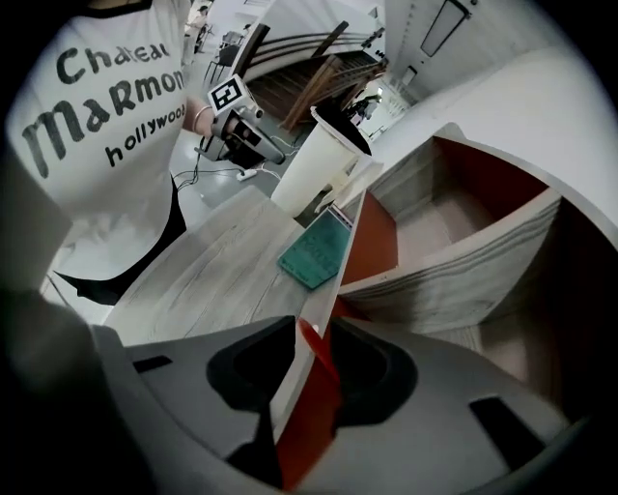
How far into the scene is the slim red pen at (x=312, y=341), counting from the camera?
Roughly 0.109 metres
What's the depth of point (x=323, y=168) in this frame?
Roughly 0.815 metres
Next: point (x=373, y=316) or point (x=204, y=176), which is closer to the camera?
Point (x=373, y=316)
does the camera sit more than 0.08 metres from point (x=414, y=327)
(yes/no)
Yes
